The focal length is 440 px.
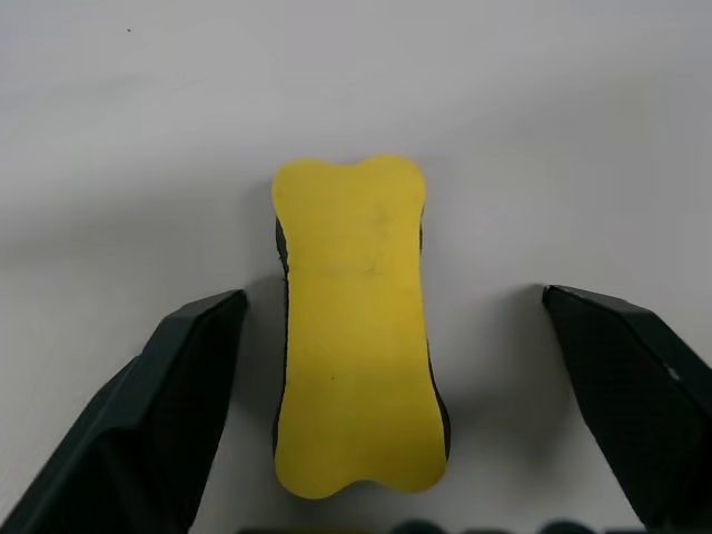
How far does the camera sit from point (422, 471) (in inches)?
3.25

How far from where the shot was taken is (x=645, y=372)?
2.65 inches

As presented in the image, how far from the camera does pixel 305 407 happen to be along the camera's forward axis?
0.085m

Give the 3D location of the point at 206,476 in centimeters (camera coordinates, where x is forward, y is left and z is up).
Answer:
(7.6, 2.5, -3.7)

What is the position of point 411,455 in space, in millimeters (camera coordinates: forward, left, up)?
(83, -11, -36)

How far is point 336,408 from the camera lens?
0.085 meters

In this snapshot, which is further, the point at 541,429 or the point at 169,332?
the point at 541,429

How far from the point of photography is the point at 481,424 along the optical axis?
10.0 cm

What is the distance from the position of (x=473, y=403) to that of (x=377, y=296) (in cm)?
3.6

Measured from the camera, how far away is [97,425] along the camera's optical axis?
59mm

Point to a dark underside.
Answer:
(445,417)

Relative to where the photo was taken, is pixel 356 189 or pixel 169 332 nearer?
pixel 169 332

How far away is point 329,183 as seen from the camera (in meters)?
0.096

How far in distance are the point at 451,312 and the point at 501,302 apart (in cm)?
1.3

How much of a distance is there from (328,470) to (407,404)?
0.064 ft

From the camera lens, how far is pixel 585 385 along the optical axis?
84 mm

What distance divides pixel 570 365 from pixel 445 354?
0.088 feet
